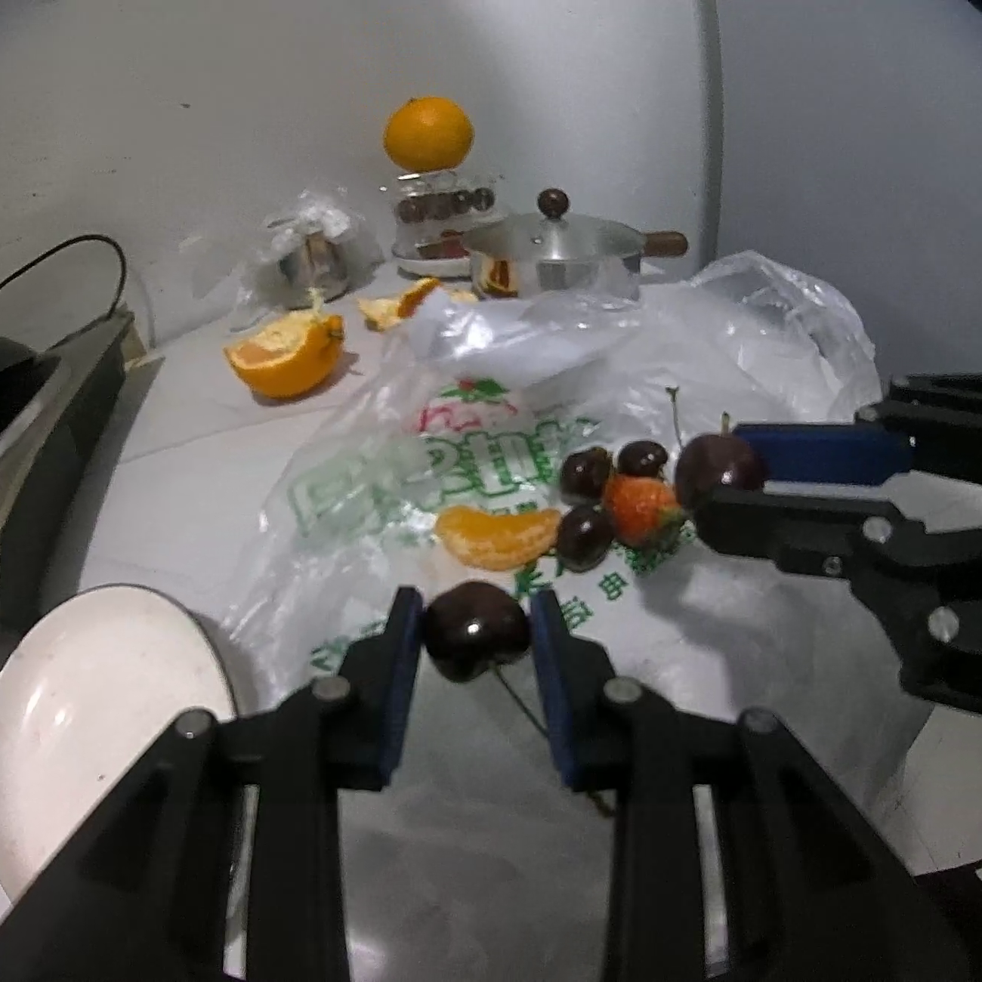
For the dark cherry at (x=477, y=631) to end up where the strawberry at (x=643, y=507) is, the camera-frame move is 7 cm to the right, 3 cm up and 8 cm forward.
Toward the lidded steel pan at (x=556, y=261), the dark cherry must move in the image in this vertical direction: up.
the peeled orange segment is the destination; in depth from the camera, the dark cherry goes farther
